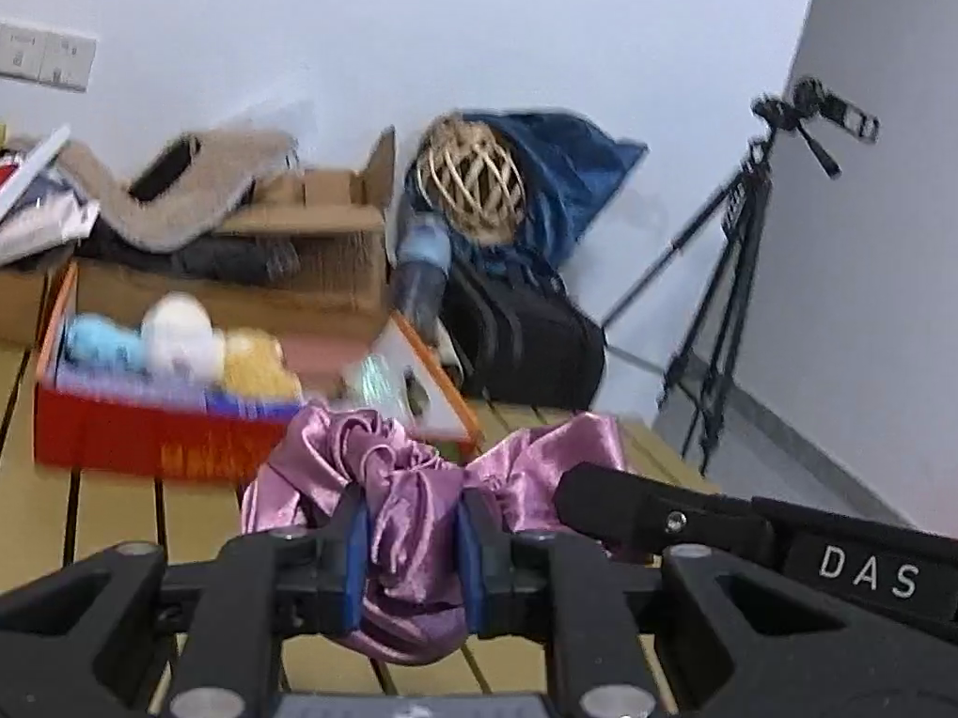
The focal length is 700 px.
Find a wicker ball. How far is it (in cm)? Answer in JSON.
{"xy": [468, 176], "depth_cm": 110.8}
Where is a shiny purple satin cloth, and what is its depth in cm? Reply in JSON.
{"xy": [411, 608], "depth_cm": 14.1}
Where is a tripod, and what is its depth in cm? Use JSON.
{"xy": [740, 196], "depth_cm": 124.0}
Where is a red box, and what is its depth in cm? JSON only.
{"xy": [77, 430], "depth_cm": 42.0}
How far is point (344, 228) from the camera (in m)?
0.765
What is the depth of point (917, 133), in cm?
191.1
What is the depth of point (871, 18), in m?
2.061
